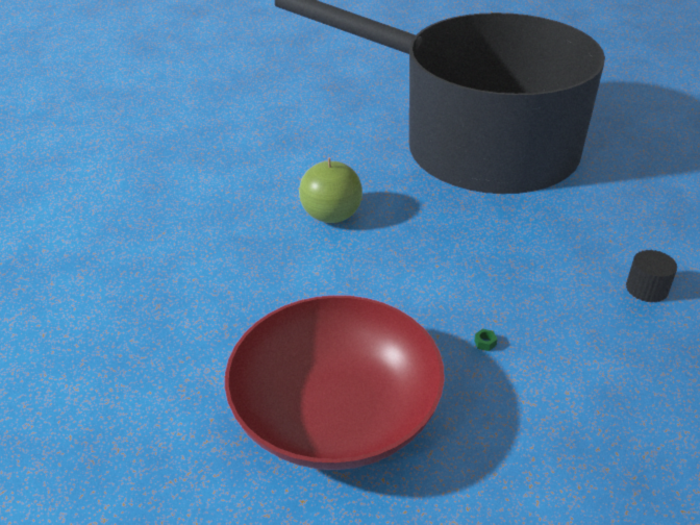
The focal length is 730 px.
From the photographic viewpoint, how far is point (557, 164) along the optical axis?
757 mm

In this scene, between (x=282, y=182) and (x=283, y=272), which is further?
(x=282, y=182)

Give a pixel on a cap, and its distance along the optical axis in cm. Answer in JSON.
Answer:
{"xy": [651, 275], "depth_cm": 62.0}

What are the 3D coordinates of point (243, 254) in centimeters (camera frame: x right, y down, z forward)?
(-10.1, -0.7, 69.8)

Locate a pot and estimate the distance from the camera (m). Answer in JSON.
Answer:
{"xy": [484, 122], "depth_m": 0.714}

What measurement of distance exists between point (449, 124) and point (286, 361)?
1.007ft

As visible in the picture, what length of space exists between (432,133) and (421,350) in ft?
0.940

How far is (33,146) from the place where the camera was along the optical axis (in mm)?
857

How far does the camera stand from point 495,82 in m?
0.891

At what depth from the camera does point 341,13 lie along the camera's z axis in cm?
81.1

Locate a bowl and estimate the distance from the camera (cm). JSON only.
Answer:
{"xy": [334, 381], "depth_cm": 57.1}

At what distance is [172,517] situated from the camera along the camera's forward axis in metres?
0.489

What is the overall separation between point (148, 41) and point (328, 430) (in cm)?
75.8

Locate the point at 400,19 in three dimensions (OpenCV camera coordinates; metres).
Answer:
(0.077, -0.372, 1.123)

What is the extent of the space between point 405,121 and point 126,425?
50.3 centimetres

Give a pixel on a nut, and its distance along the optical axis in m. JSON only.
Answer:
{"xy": [486, 335], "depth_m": 0.605}

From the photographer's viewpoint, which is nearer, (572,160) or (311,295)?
(311,295)

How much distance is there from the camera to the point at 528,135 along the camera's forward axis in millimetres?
719

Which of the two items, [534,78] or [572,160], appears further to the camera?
[534,78]

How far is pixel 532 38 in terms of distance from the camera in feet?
2.767

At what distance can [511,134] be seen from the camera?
0.718 meters
